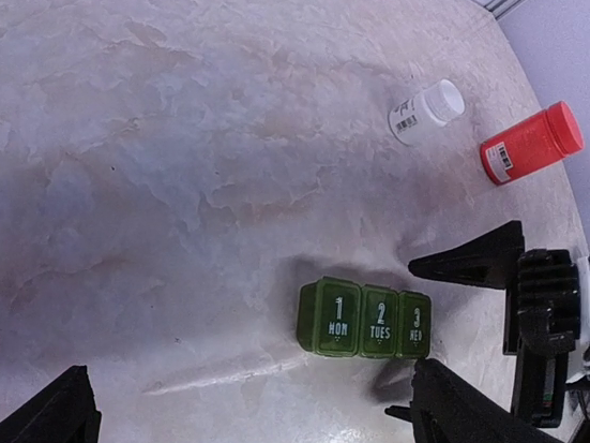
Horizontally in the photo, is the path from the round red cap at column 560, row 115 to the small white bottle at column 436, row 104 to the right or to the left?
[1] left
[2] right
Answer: [1]
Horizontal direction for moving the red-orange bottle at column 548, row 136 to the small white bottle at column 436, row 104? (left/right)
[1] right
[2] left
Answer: [2]
